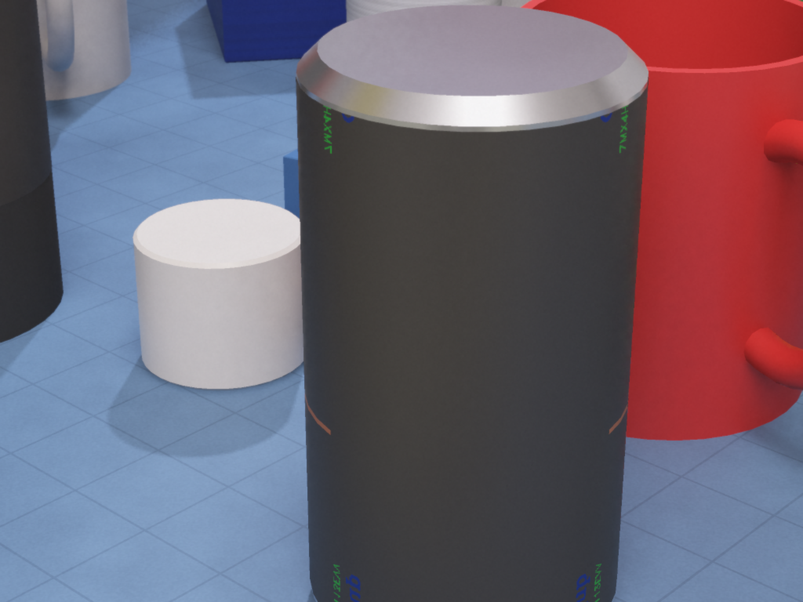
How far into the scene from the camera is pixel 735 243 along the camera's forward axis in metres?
0.41

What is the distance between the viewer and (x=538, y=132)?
0.971ft

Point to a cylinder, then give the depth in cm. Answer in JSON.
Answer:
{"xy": [219, 294], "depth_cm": 44.3}

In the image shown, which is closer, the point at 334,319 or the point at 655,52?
the point at 334,319

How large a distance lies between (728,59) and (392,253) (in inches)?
7.46

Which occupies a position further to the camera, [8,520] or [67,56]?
[67,56]

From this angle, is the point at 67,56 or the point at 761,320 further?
the point at 67,56

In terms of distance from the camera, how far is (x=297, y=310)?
460 millimetres

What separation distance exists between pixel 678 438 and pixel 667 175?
7.1cm

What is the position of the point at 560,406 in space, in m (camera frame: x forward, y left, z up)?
(0.322, -0.030, -0.020)

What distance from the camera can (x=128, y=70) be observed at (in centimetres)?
69.8

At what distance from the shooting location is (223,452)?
0.43 m

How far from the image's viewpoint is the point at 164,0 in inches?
31.64

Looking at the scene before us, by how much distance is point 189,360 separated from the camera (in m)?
0.45

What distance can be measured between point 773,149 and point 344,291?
0.431 feet

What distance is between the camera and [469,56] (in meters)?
0.32

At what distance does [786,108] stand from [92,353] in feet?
0.65

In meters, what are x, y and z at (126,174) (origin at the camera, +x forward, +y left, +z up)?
(0.600, 0.096, 0.044)
